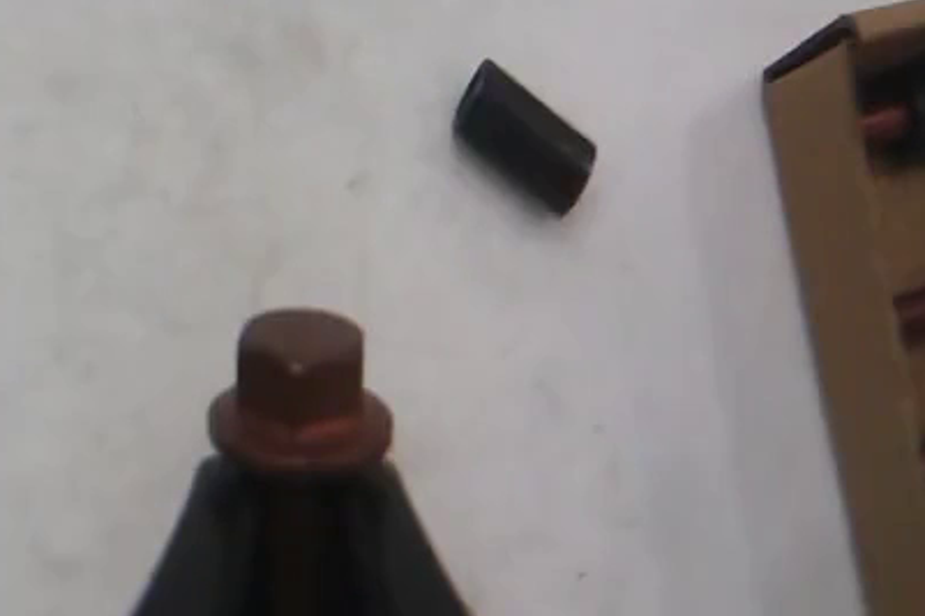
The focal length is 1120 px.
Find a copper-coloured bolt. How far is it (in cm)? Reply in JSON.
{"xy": [296, 384], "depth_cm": 10.1}
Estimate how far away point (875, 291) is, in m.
0.250
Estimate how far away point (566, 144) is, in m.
0.259
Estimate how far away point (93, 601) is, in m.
0.249
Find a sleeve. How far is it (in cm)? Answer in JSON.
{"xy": [524, 137], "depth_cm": 25.8}
